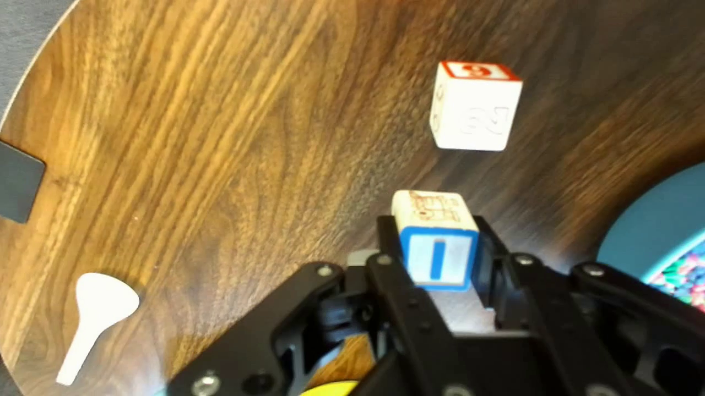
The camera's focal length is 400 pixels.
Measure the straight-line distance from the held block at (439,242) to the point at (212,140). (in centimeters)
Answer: 13.0 cm.
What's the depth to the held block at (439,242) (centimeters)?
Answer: 14.6 cm.
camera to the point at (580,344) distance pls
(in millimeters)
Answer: 82 mm.
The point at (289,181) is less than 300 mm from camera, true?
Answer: Yes.
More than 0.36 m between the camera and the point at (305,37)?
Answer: No.
